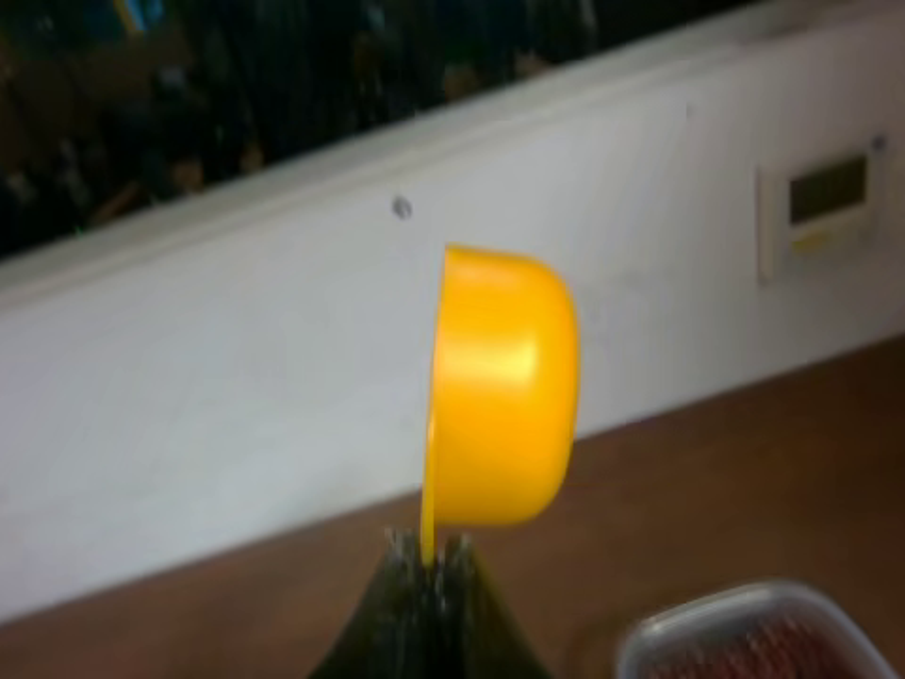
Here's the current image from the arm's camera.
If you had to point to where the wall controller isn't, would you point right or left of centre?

left

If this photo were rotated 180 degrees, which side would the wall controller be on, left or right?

left

